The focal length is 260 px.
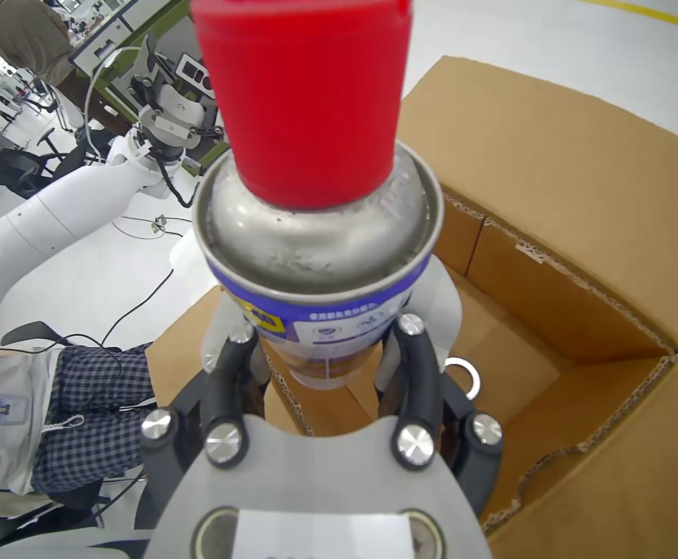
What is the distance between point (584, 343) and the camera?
20.8cm

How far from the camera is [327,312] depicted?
0.063m

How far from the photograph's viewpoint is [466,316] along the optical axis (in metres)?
0.320

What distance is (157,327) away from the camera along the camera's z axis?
4.274 feet

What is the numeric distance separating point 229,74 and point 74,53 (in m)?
1.938

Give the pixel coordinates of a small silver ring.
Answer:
(467, 374)

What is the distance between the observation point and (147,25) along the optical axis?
3.632 feet

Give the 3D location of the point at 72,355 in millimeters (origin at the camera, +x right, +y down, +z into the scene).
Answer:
(-722, 250, 653)

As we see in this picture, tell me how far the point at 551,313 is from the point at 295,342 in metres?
0.261

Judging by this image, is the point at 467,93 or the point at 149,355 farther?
the point at 149,355

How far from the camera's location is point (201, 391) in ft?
0.253

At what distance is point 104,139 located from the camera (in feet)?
6.885

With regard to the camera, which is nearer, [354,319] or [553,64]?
[354,319]

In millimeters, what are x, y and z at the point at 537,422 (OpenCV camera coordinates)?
(186, 141, 209)

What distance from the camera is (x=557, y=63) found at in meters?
1.121

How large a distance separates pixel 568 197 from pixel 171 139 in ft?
1.397

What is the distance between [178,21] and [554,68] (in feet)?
5.952

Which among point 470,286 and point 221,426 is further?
point 470,286
